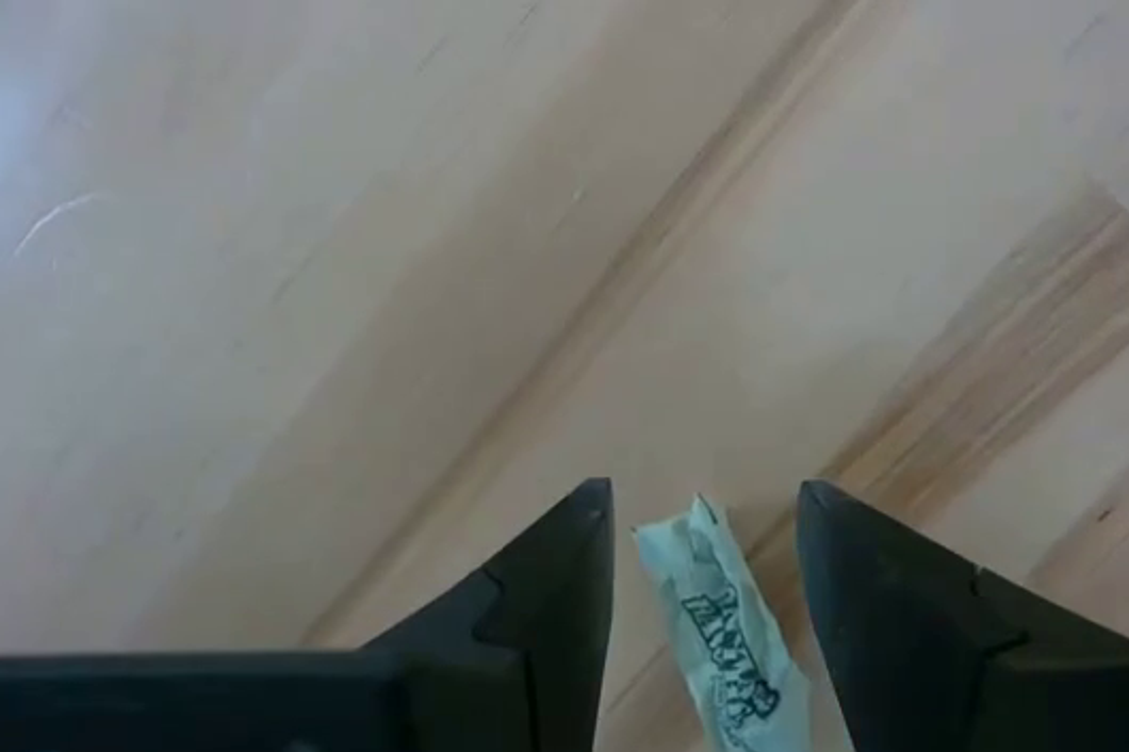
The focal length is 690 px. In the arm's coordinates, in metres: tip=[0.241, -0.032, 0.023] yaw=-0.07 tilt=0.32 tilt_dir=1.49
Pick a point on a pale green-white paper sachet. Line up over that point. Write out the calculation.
Pale green-white paper sachet: pixel (718, 627)
Going straight down, the gripper lands at: (697, 485)
Error right in the image ≈ 0.004 m
Error up in the image ≈ -0.025 m
Image right, in the arm's axes = (cos(yaw), sin(yaw)) = (cos(-0.07), sin(-0.07)) = (0.998, -0.070)
Image up, in the arm's axes = (-sin(yaw), cos(yaw)) = (0.070, 0.998)
Move = error right × image right + error up × image up = 0.004 × (0.998, -0.070) + (-0.025) × (0.070, 0.998) = (0.002, -0.025) m
Target = tip + move = (0.241, -0.032) + (0.002, -0.025) = (0.243, -0.057) m
Length of the move = √(0.002² + (-0.025)²) = 0.025 m
Lined up to begin with (within 0.02 m)? 0.025 ≥ 0.02, so no
